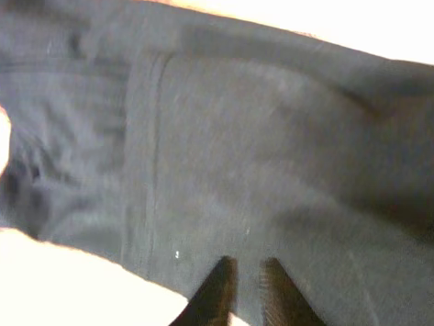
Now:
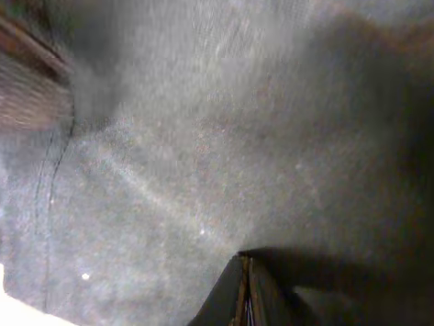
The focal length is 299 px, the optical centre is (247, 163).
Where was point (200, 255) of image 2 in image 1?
[258, 234]
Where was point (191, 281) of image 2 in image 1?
[251, 251]
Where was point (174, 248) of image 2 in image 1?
[240, 230]
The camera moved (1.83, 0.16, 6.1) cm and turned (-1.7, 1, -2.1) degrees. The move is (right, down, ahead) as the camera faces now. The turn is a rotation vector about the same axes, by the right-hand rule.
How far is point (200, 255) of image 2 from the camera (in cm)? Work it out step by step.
Match in image 1: (258, 234)
Lens distortion: small
Corrected for the turn = (258, 234) rotated by (1.7, -1, 2.1) degrees = (250, 225)
Shift in x = 250 − 200 = 50 px
Pixels from centre = 250 − 247 = 3 px
Depth = (focal length × move right − pixels from centre × move ahead) ÷ shift = (299 × 1.83 − 3 × 6.1) ÷ 50 = (547.17 − 18.3) ÷ 50 = 528.87 ÷ 50 = 10.6 cm
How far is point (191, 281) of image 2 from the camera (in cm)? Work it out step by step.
Match in image 1: (251, 251)
Lens distortion: small
Corrected for the turn = (251, 251) rotated by (1.7, -1, 2.1) degrees = (243, 241)
Shift in x = 243 − 191 = 52 px
Pixels from centre = 243 − 247 = -4 px
Depth = (focal length × move right − pixels from centre × move ahead) ÷ shift = (299 × 1.83 − (-4) × 6.1) ÷ 52 = (547.17 − (-24.4)) ÷ 52 = 571.57 ÷ 52 = 11.0 cm
